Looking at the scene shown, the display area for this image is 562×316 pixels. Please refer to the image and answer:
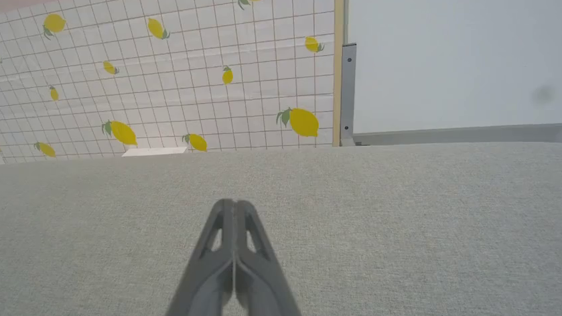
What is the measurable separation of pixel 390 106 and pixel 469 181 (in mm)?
797

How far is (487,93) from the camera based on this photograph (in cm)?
110.7

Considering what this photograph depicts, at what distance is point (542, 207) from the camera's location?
1.107 feet

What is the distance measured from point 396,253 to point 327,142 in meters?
0.730

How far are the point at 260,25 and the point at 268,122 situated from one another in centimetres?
26.3

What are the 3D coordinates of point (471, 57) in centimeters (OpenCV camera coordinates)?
(54.0, -28.6, 106.2)

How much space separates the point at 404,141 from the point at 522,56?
0.378 metres

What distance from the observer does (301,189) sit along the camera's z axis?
38.0 cm

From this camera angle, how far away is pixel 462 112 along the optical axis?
1139mm

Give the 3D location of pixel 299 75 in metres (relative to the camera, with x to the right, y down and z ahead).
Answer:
(0.048, -0.217, 0.921)

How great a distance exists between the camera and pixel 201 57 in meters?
0.909

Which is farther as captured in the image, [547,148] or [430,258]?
[547,148]

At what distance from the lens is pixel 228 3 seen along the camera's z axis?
0.844 metres

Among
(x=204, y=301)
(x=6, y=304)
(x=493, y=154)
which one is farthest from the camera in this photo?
(x=493, y=154)

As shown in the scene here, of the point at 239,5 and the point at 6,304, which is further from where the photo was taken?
the point at 239,5

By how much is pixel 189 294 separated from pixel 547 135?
1.369 meters

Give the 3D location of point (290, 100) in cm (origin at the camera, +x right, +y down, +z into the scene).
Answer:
(2.5, -16.0, 95.3)

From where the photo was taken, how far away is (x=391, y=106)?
1142 mm

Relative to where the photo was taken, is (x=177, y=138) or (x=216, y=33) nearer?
(x=216, y=33)

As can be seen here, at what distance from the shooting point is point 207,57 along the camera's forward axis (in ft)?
2.979

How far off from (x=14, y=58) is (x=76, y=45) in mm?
242

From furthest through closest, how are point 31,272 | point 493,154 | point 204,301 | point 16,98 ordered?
point 16,98 → point 493,154 → point 31,272 → point 204,301

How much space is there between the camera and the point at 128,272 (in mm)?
275
